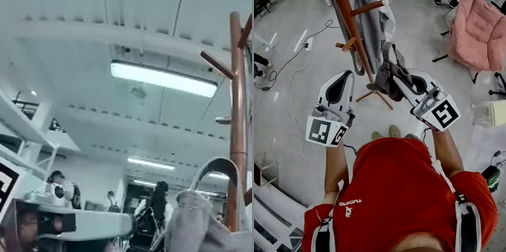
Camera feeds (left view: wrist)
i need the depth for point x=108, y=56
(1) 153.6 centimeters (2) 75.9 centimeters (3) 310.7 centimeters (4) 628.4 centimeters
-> 1
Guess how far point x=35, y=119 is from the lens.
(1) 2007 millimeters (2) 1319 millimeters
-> 1
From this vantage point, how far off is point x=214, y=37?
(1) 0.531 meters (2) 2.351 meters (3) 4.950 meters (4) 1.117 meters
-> 4
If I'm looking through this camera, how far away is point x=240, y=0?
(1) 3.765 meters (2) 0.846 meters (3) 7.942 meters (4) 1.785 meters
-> 2
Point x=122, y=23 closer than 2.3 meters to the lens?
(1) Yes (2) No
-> 1
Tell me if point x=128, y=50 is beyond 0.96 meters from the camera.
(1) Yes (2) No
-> 1
